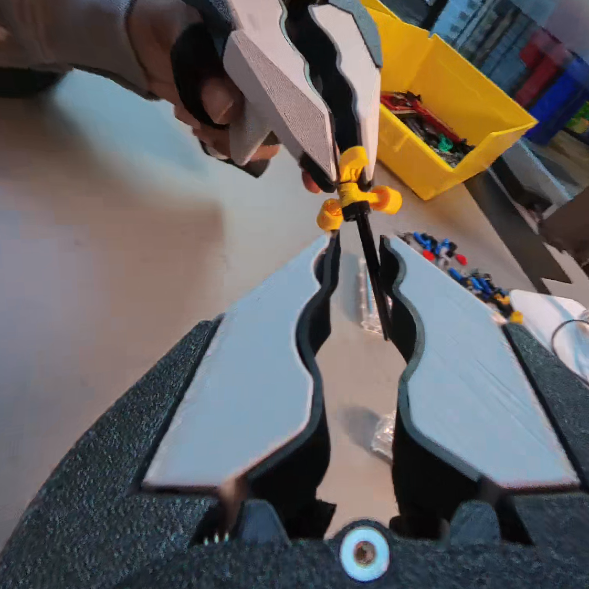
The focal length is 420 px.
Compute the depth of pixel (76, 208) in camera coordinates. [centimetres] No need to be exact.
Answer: Maybe 25 cm.
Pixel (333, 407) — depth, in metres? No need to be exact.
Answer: Maybe 0.23 m.
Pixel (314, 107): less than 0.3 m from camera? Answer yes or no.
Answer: yes
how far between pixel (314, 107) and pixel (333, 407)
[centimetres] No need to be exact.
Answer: That's roughly 15 cm.
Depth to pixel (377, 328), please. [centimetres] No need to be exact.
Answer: Depth: 28 cm.
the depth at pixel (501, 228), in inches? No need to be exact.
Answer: 20 in from the camera.
